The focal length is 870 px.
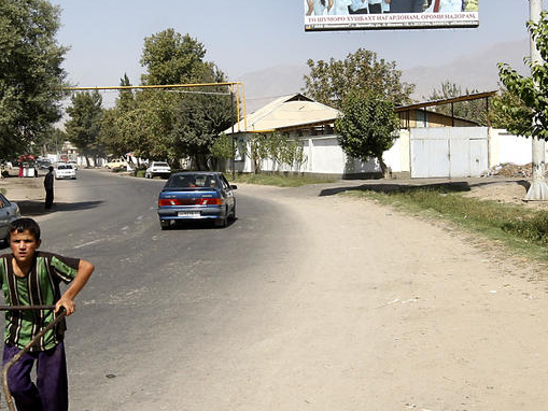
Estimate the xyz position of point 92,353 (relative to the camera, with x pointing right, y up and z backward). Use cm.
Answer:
(-188, -153, -891)

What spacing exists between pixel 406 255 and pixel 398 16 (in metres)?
19.4

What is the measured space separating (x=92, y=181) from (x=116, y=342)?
217 feet

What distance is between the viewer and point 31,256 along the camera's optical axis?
18.7 feet

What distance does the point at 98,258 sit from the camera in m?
17.4

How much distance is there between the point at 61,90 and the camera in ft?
118

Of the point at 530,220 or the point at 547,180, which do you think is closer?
the point at 530,220

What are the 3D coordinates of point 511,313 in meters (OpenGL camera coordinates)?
(2.87, -1.31, -10.68)

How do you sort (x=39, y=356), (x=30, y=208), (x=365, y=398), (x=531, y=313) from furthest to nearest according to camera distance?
(x=30, y=208), (x=531, y=313), (x=365, y=398), (x=39, y=356)

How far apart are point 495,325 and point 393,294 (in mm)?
2768

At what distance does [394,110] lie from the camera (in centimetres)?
4620

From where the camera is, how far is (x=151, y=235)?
74.6 ft

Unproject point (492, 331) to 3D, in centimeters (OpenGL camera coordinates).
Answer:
(239, -139, -969)

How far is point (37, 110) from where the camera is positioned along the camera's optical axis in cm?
3436

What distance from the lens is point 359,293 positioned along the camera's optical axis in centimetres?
1291

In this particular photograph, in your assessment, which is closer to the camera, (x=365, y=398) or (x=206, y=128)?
(x=365, y=398)

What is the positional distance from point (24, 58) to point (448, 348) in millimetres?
28038

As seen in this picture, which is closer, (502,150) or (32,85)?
(32,85)

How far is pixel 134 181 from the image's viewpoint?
70951 mm

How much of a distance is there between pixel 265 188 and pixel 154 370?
144 ft

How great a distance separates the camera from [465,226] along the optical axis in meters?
21.9

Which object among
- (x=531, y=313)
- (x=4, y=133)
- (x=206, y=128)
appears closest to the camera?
(x=531, y=313)

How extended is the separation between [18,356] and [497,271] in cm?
1038
